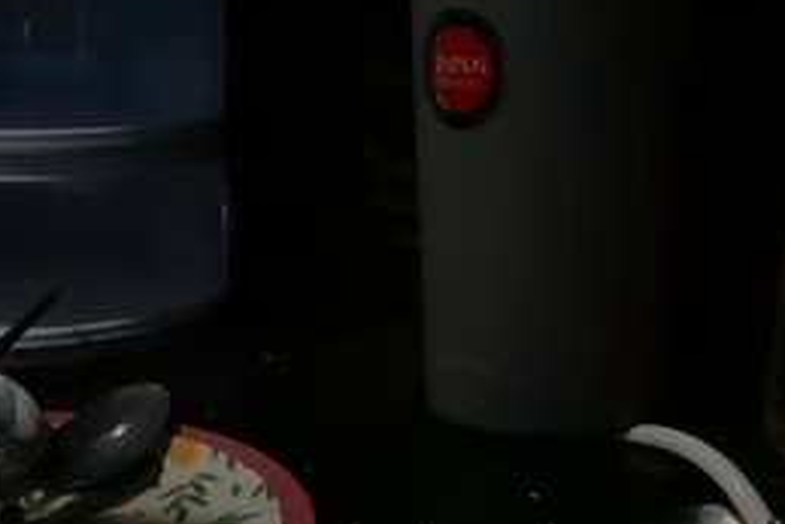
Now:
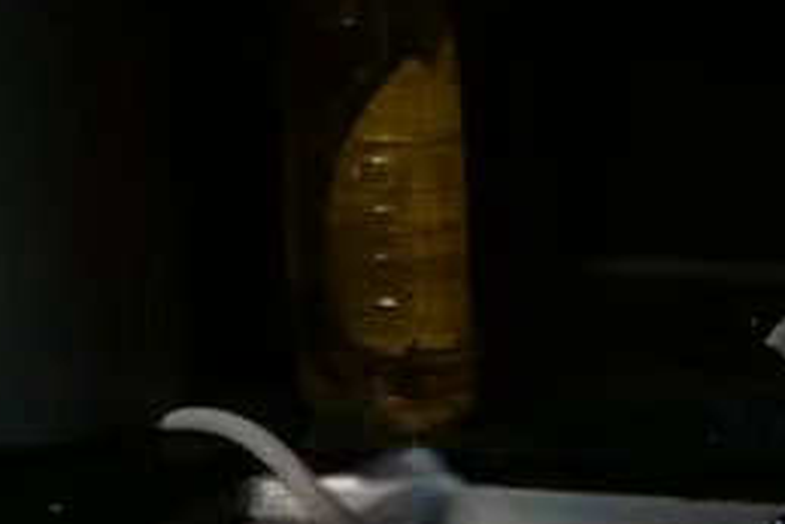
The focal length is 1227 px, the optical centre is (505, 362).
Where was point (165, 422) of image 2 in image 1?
[631, 435]
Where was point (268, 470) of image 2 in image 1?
[726, 501]
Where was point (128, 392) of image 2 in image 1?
[601, 399]
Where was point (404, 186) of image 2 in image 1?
out of view
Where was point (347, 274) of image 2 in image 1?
out of view
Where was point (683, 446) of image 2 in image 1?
out of view
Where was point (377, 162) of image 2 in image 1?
out of view
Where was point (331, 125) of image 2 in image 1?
out of view
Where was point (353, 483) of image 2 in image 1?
out of view
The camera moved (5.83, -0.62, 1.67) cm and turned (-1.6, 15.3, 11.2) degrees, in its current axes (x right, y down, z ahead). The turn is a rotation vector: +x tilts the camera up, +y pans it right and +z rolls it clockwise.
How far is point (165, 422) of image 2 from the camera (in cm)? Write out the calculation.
Match in image 1: (631, 435)
Lens distortion: small
With the camera's turn undone = (631, 435) rotated by (1.6, -15.3, -11.2) degrees = (312, 407)
Shift in x = 312 - 165 = 147 px
Pixels from centre = 312 - 505 = -193 px
Depth = (focal length * move right - pixels from centre * move ahead) / shift = (1227 * 5.83 - (-193) * 1.67) / 147 = (7153.41 - (-322.31)) / 147 = 7475.72 / 147 = 50.9 cm
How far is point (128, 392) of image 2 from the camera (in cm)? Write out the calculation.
Match in image 1: (601, 399)
Lens distortion: small
With the camera's turn undone = (601, 399) rotated by (1.6, -15.3, -11.2) degrees = (275, 378)
Shift in x = 275 - 128 = 147 px
Pixels from centre = 275 - 505 = -230 px
Depth = (focal length * move right - pixels from centre * move ahead) / shift = (1227 * 5.83 - (-230) * 1.67) / 147 = (7153.41 - (-384.1)) / 147 = 7537.51 / 147 = 51.3 cm
